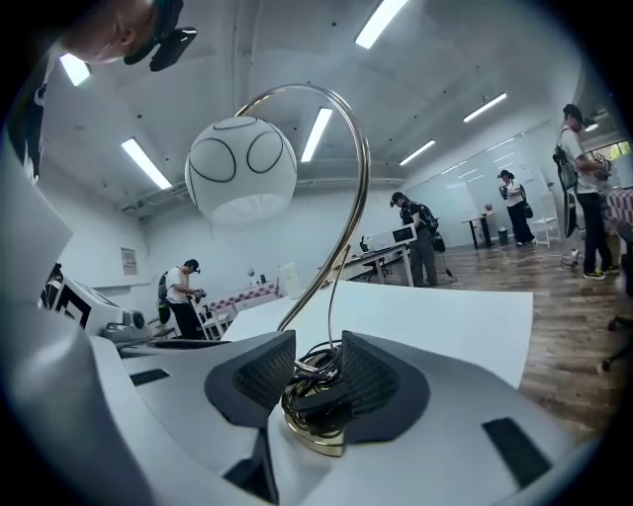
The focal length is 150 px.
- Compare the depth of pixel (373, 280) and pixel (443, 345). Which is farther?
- pixel (373, 280)
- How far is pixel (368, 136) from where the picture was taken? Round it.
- 3.2 metres
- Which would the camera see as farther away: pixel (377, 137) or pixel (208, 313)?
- pixel (377, 137)
